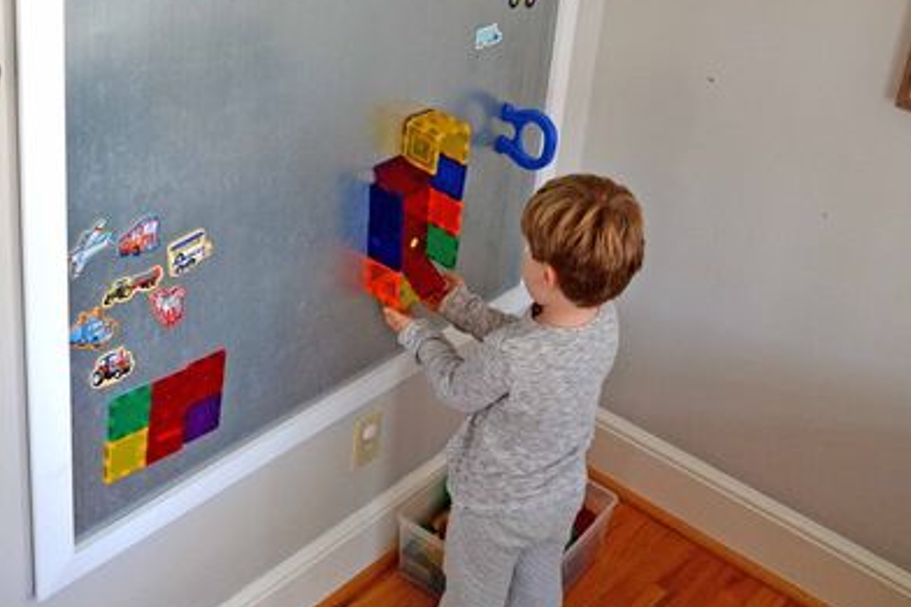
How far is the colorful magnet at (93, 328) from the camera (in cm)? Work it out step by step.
Edge pixels: (70, 328), (116, 328)
Physical size ≈ 5.3 cm
Size in the image = 116 - 70 = 46 px
Focal length ≈ 1360 px
Depth = focal length × physical size / size in the image = 1360 × 5.3 / 46 = 156.7 cm
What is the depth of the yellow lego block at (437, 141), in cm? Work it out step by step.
Edge pixels: (400, 140), (471, 140)
Physical size ≈ 10.2 cm
Size in the image = 471 - 400 = 71 px
Depth = focal length × physical size / size in the image = 1360 × 10.2 / 71 = 195.4 cm
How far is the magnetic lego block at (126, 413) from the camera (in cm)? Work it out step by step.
Edge pixels: (148, 385), (108, 440)
Physical size ≈ 8.3 cm
Size in the image = √((148 - 108)² + (440 - 385)²) = 68 px
Depth = focal length × physical size / size in the image = 1360 × 8.3 / 68 = 166.0 cm
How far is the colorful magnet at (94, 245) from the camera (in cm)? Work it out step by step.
Edge pixels: (69, 271), (112, 230)
Physical size ≈ 6.6 cm
Size in the image = √((112 - 69)² + (271 - 230)²) = 59 px
Depth = focal length × physical size / size in the image = 1360 × 6.6 / 59 = 152.1 cm
